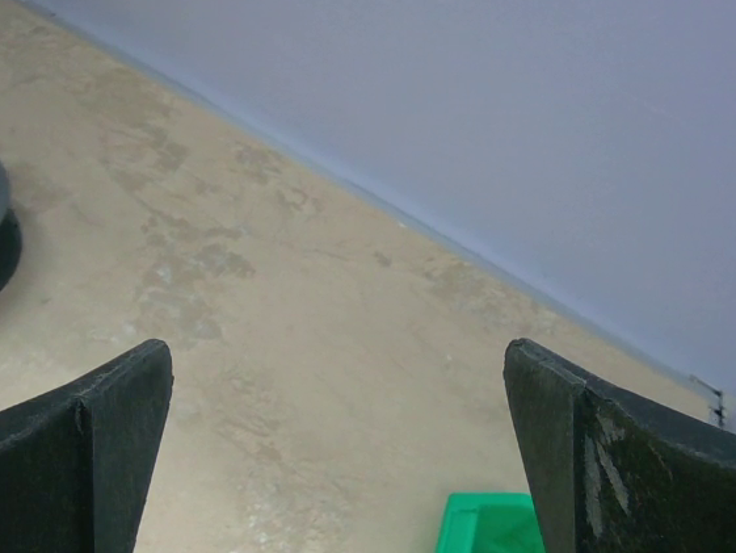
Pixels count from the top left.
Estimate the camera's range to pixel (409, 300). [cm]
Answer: Looks like 62.5 centimeters.
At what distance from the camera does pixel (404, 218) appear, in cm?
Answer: About 70.6 centimeters from the camera.
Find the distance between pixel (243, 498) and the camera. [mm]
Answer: 439 millimeters from the camera.
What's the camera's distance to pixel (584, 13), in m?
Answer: The depth is 0.521 meters.
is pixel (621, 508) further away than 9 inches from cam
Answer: no
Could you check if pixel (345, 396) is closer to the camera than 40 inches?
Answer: yes
